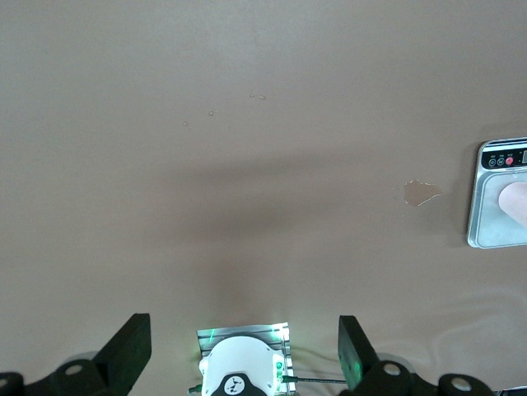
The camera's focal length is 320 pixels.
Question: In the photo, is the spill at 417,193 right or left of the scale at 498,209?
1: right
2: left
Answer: 2

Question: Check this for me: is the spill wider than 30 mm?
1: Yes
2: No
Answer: 1

